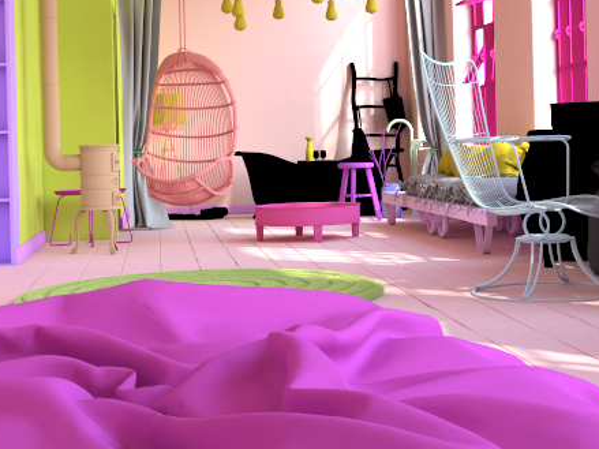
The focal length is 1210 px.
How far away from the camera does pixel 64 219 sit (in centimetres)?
1075

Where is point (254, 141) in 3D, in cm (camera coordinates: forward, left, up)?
(1415, 52, 97)

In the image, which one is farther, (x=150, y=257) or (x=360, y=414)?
(x=150, y=257)

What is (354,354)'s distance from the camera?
2181mm

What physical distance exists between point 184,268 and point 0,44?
7.20ft

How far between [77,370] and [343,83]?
12355mm

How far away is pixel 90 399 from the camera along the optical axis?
188 centimetres

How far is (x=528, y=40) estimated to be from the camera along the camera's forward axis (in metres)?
9.60

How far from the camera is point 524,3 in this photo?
967 centimetres

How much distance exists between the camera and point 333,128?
46.8 feet

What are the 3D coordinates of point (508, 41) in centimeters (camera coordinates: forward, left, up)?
(1017, -178, 156)

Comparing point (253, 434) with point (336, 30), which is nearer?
point (253, 434)

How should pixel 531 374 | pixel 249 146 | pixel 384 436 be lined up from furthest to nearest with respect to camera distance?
pixel 249 146
pixel 531 374
pixel 384 436

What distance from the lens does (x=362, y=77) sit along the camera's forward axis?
14172mm

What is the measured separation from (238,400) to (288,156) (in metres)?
12.5

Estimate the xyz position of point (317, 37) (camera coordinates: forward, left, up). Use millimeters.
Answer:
(14164, -208, 2203)

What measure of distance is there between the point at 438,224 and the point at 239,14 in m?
2.35

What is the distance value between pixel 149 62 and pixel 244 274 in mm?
5568

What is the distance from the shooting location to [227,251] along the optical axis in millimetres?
9146

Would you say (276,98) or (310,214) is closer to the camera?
(310,214)

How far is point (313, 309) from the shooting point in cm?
269

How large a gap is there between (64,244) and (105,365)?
8.28 meters

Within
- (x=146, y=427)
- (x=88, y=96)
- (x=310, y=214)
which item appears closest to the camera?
(x=146, y=427)
